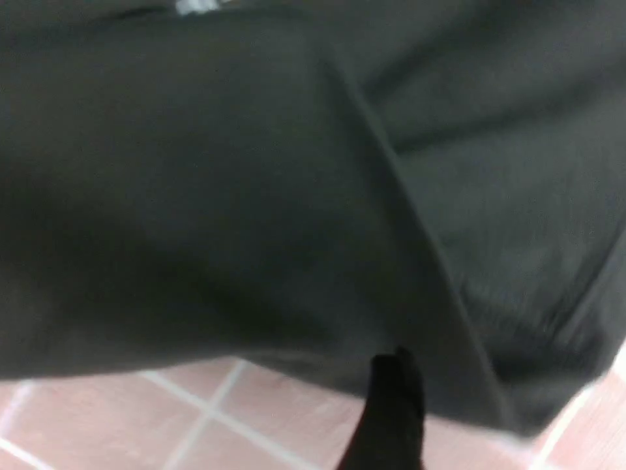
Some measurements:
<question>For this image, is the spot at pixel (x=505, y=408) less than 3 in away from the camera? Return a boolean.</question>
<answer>false</answer>
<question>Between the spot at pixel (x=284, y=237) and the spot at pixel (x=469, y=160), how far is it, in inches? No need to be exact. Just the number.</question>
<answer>2</answer>
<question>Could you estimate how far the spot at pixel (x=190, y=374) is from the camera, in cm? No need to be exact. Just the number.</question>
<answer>17</answer>
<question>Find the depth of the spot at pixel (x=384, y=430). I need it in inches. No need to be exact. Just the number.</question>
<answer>3</answer>
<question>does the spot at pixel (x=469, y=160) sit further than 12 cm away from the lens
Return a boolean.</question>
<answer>true</answer>
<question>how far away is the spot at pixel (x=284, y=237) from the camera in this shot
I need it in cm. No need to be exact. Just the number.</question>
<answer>17</answer>
